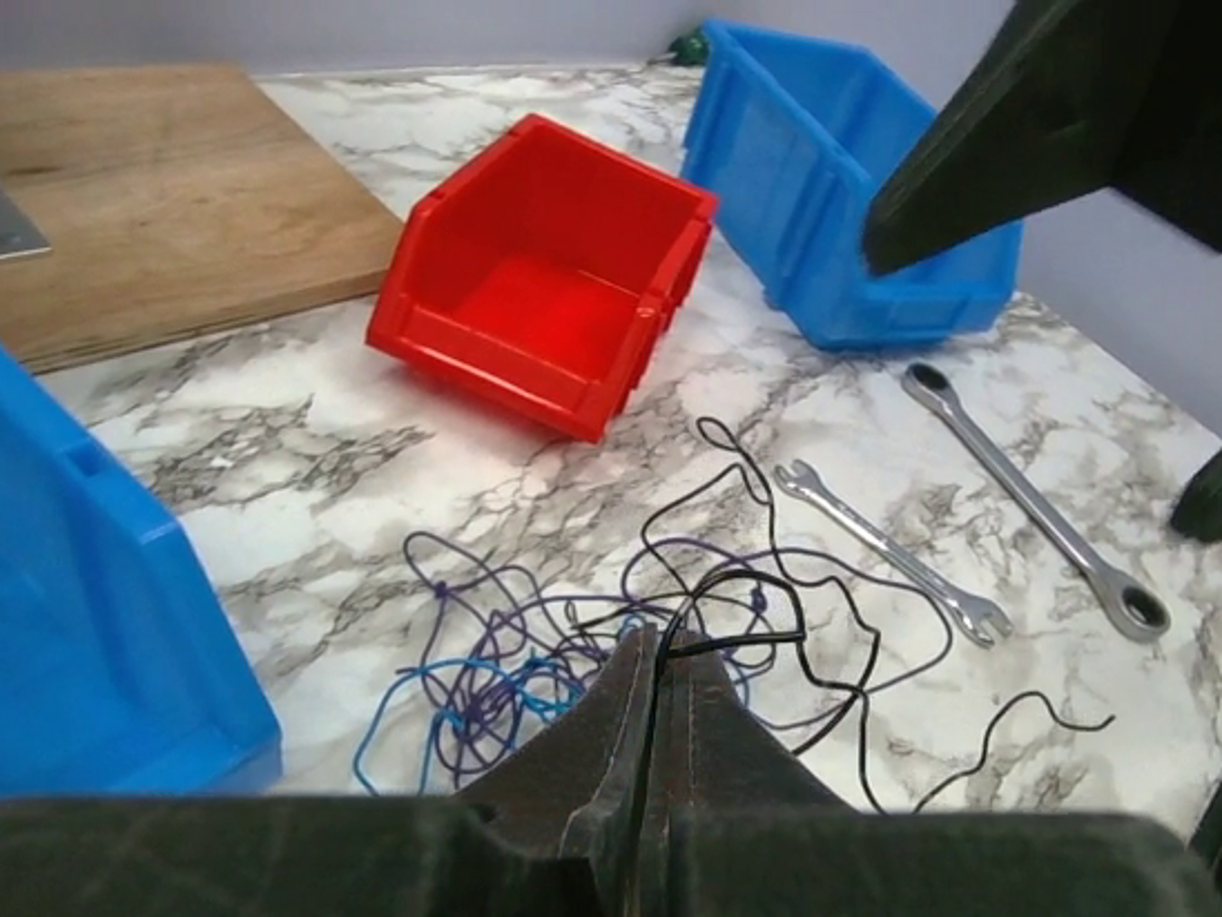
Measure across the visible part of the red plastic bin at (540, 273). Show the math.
Real size ≈ 12.4 cm
Edges: (414, 213), (663, 327)
Apparent size = √((663 − 414)² + (327 − 213)²) = 274 px
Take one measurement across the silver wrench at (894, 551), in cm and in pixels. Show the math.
Real size ≈ 14.5 cm
Edges: (789, 469), (1003, 637)
Apparent size = √((1003 − 789)² + (637 − 469)²) = 272 px
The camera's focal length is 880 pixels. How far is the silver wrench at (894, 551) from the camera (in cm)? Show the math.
Distance = focal length × real size ÷ apparent size = 880 × 14.5 ÷ 272 = 46.9 cm
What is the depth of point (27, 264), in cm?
38.4
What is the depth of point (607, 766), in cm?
8.7
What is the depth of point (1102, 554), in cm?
53.5
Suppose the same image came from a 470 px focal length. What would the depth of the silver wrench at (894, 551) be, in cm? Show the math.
Distance = focal length × real size ÷ apparent size = 470 × 14.5 ÷ 272 = 25.1 cm
